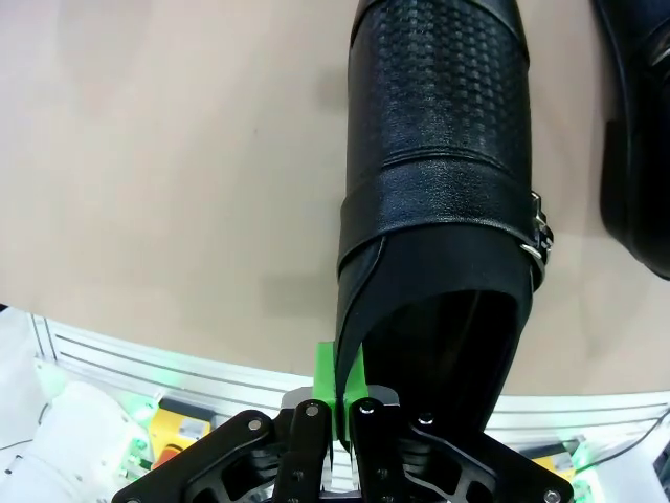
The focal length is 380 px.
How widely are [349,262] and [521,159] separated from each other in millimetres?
70

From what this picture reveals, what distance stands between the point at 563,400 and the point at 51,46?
626 millimetres

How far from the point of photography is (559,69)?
162mm

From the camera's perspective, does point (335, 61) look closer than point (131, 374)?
Yes

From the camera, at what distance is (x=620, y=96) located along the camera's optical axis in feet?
0.493

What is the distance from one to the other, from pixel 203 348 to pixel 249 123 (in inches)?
5.85

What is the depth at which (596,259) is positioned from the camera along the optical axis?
199 millimetres

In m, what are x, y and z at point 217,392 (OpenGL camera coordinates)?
(-0.145, -0.164, -0.436)

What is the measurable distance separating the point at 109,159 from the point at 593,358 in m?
0.352

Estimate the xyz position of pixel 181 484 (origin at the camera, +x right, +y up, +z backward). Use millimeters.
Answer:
(-37, -55, -76)

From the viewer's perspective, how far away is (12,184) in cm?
20.7

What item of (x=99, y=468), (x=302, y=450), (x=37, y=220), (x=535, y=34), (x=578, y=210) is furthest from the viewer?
(x=99, y=468)

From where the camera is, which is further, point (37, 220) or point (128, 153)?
point (37, 220)

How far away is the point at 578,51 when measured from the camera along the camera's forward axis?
156 mm

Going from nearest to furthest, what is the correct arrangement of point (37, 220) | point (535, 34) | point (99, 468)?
point (535, 34) → point (37, 220) → point (99, 468)

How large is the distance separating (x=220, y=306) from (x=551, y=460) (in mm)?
473

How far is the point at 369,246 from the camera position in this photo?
0.111 meters

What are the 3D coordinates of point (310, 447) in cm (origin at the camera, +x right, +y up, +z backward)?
(-0.6, -4.8, -8.9)

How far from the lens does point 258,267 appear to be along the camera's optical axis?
0.217 metres

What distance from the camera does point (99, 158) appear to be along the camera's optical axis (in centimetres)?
19.8

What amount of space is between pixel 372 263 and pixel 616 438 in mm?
600

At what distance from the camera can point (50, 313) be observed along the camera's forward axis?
0.806ft

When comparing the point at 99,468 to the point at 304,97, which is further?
the point at 99,468
